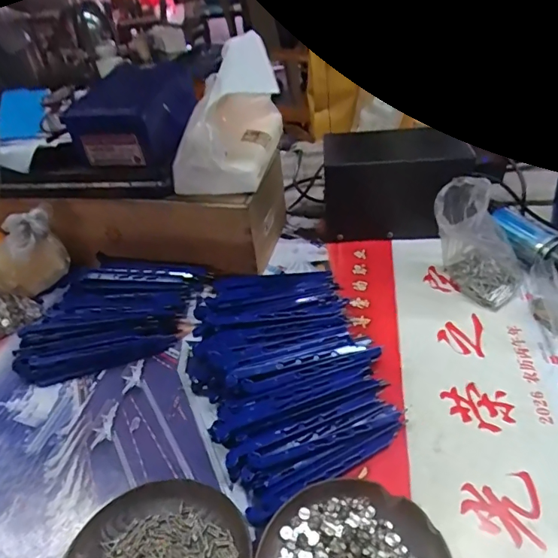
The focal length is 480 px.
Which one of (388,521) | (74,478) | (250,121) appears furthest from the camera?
(250,121)

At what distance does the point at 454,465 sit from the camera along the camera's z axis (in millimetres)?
343

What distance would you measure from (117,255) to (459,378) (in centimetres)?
39.6

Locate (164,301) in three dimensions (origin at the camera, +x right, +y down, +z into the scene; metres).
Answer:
(-0.118, 0.024, 0.490)

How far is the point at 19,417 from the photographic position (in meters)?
0.42

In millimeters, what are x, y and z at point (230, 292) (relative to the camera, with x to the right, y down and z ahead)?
(-52, 15, 514)

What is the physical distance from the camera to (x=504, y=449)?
13.78 inches

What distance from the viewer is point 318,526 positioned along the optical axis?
0.31 m

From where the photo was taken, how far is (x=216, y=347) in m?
0.41

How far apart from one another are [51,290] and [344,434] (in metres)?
0.38

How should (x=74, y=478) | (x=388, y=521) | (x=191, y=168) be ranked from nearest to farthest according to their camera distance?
(x=388, y=521), (x=74, y=478), (x=191, y=168)

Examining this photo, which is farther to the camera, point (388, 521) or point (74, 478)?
point (74, 478)

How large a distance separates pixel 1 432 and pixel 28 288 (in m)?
0.18

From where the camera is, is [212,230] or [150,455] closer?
[150,455]

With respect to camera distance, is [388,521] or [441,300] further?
[441,300]

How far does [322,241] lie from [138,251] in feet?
0.73

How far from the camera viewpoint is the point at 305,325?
437 millimetres

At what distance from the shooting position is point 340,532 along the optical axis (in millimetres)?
300

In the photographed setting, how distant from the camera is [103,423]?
405 millimetres

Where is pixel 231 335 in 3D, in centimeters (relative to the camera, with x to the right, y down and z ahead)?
(-4.2, 5.0, 42.4)

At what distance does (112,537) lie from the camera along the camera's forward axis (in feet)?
1.04

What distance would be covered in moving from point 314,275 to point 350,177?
136 mm

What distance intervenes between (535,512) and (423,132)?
46.1cm
